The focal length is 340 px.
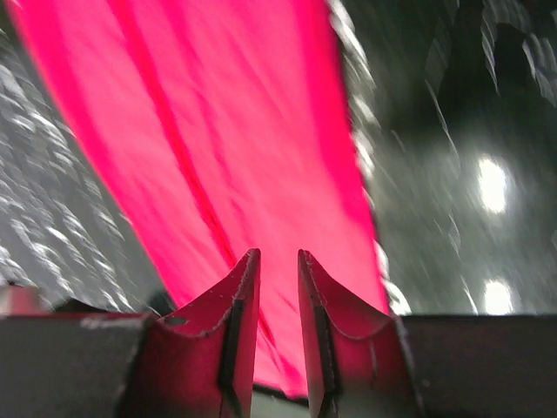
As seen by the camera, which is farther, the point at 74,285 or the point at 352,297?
the point at 74,285

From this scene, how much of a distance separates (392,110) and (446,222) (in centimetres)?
6.8

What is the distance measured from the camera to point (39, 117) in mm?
311

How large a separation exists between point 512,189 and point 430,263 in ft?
0.20

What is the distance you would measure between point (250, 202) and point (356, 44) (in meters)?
0.12

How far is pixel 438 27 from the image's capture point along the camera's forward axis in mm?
143

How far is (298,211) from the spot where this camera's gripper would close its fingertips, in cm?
8.0

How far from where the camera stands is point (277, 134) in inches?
8.02

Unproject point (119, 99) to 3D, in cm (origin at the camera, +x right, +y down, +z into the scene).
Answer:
(-11.9, -8.3, 24.9)

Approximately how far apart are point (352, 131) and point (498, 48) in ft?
0.23

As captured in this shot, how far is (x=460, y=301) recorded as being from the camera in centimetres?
20.7

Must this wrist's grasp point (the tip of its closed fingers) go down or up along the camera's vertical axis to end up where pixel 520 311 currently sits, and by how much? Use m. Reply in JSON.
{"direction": "down", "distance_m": 0.037}

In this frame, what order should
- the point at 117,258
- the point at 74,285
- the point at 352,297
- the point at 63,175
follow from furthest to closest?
the point at 74,285 > the point at 117,258 > the point at 63,175 > the point at 352,297

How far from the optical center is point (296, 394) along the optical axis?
0.35m

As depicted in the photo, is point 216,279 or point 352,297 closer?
point 352,297

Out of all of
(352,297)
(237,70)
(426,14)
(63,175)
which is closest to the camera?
(352,297)

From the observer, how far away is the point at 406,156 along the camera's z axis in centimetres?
17.7

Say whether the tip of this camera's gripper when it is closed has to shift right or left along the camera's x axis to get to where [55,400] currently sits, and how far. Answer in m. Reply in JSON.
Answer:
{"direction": "left", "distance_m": 0.018}

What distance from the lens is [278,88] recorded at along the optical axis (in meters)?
0.19

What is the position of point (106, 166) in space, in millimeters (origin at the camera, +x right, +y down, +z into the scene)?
(-153, -40, 296)

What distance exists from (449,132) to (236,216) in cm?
15.1

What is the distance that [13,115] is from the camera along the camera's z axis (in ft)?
1.08

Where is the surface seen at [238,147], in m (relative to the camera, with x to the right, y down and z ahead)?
(-0.028, -0.042, 0.221)

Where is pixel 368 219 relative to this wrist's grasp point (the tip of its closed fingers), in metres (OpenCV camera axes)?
(0.054, -0.015, 0.056)

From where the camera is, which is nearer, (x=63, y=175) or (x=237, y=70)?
(x=237, y=70)

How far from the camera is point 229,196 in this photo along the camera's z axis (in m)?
0.24

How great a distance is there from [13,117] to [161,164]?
0.19 meters
